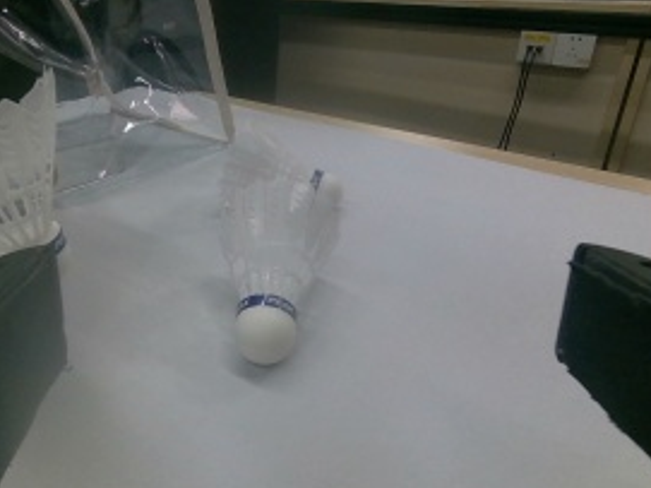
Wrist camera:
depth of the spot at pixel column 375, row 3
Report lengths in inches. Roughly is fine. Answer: 66
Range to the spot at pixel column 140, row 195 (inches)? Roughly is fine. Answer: 15
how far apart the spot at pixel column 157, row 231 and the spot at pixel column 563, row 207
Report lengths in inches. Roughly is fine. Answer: 11
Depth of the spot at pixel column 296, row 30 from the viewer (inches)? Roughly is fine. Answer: 73
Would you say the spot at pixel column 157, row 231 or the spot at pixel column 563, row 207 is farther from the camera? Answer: spot at pixel column 563, row 207
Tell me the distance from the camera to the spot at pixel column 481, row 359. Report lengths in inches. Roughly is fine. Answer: 9
